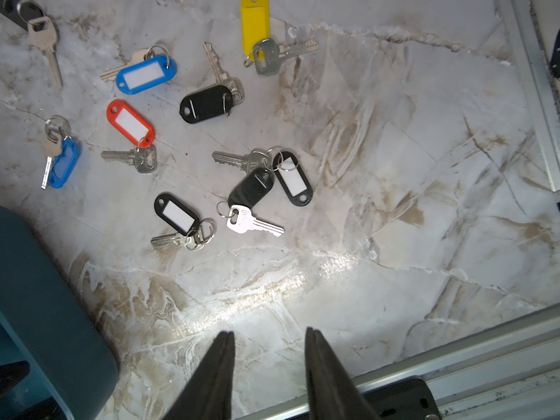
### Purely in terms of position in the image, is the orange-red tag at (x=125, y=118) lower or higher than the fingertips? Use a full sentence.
The orange-red tag at (x=125, y=118) is higher in the image.

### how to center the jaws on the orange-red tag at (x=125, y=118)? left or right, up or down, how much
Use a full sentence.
The in-plane displacement between the gripper axis and the orange-red tag at (x=125, y=118) amounts to 13.1 cm left and 6.1 cm up.

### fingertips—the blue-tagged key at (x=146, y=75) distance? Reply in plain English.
Distance from the fingertips to the blue-tagged key at (x=146, y=75): 20.9 cm.

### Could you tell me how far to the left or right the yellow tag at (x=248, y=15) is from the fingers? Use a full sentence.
The TCP must translate sideways to align with the yellow tag at (x=248, y=15), by 2.0 cm left.

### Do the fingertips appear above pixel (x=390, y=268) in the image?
No.

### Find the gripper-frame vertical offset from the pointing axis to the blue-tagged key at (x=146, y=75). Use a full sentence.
The TCP, moving up or down in gripper coordinates to center on the blue-tagged key at (x=146, y=75), needs to go 9.3 cm up.

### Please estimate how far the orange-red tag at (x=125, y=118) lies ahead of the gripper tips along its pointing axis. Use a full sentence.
Along where the gripper points, the separation between its tips and the orange-red tag at (x=125, y=118) is 15.6 cm.

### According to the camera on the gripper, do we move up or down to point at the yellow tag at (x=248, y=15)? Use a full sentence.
Per the wrist feed, pointing the jaws at the yellow tag at (x=248, y=15) needs a move up.

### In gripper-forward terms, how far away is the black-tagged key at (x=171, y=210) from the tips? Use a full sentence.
Depth-wise, along the approach, the black-tagged key at (x=171, y=210) lies in front of the fingers by 13.1 cm.

